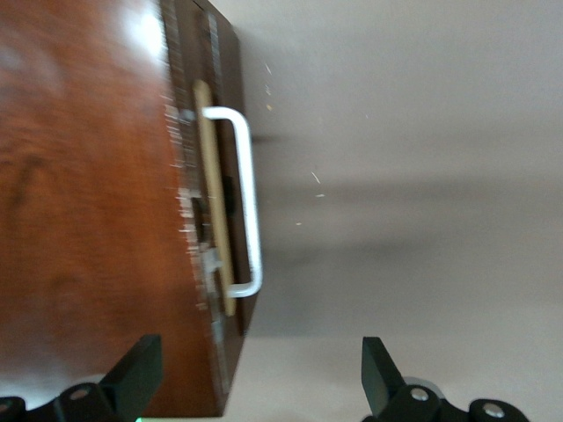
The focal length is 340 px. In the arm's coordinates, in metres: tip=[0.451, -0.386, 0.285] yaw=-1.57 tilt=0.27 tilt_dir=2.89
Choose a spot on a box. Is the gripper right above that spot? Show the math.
Box: pixel (88, 203)
Spot straight below the gripper: (291, 186)
Offset right in the picture ≈ -0.131 m
Offset up in the picture ≈ 0.043 m (measured parallel to the ground, though from here the point appears below the landing spot)
Picture right, in the arm's axes = (cos(yaw), sin(yaw)) = (cos(-1.57), sin(-1.57)) = (0.001, -1.000)
Picture up, in the arm's axes = (-sin(yaw), cos(yaw)) = (1.000, 0.001)
Move = offset right × picture right + offset up × picture up = -0.131 × (0.001, -1.000) + 0.043 × (1.000, 0.001) = (0.043, 0.131) m
New position = tip + move = (0.451, -0.386) + (0.043, 0.131) = (0.494, -0.255) m
Distance to move = √(0.043² + 0.131²) = 0.138 m
Lined up (within 0.02 m)? 0.138 ≥ 0.02, so no
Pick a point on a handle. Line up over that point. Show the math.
Handle: pixel (248, 198)
Spot straight below the gripper: (291, 186)
Offset right in the picture ≈ -0.027 m
Offset up in the picture ≈ 0.033 m (measured parallel to the ground, though from here the point appears below the landing spot)
Picture right, in the arm's axes = (cos(yaw), sin(yaw)) = (cos(-1.57), sin(-1.57)) = (0.001, -1.000)
Picture up, in the arm's axes = (-sin(yaw), cos(yaw)) = (1.000, 0.001)
Move = offset right × picture right + offset up × picture up = -0.027 × (0.001, -1.000) + 0.033 × (1.000, 0.001) = (0.033, 0.027) m
New position = tip + move = (0.451, -0.386) + (0.033, 0.027) = (0.484, -0.359) m
Distance to move = √(0.033² + 0.027²) = 0.043 m
Already lined up (within 0.02 m)? 0.043 ≥ 0.02, so no
